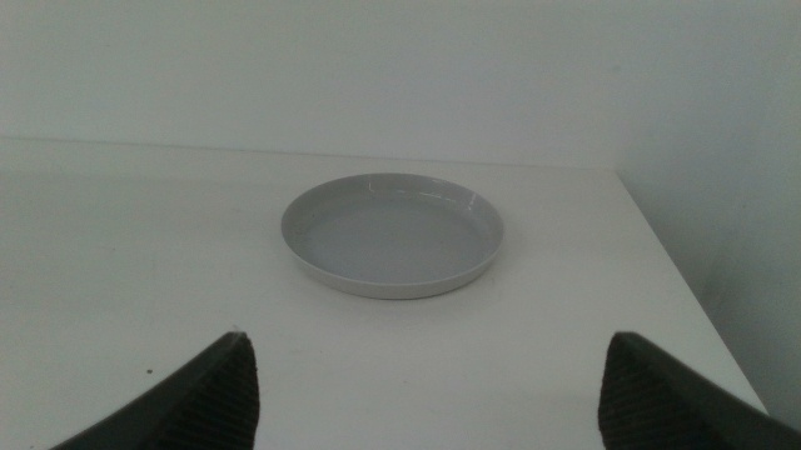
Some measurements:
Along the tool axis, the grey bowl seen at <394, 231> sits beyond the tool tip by 35.3cm.
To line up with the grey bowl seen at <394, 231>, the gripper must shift left.
